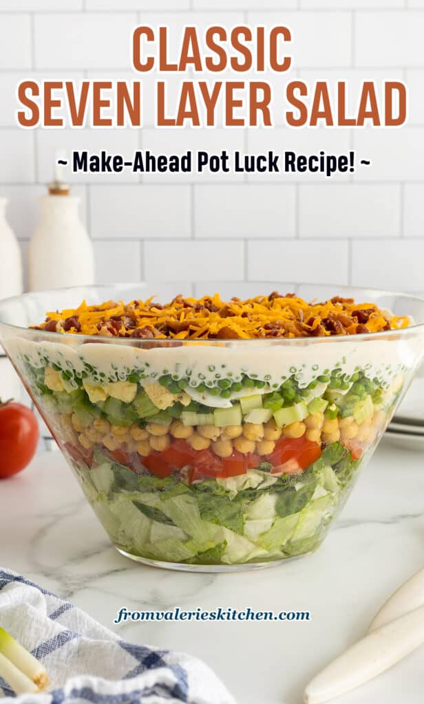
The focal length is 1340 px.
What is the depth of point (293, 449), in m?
0.74
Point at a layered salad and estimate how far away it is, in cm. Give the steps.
Pixel: (217, 416)
Opposite edges: (49, 421), (389, 413)
Size in pixels = √((389 - 49)² + (421 - 413)²) = 340 px
Actual size ≈ 19.0 cm
Depth = focal length × actual size / size in pixels = 1340 × 19.0 / 340 = 74.9 cm
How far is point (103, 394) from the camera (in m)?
0.74
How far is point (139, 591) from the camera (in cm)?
75.4
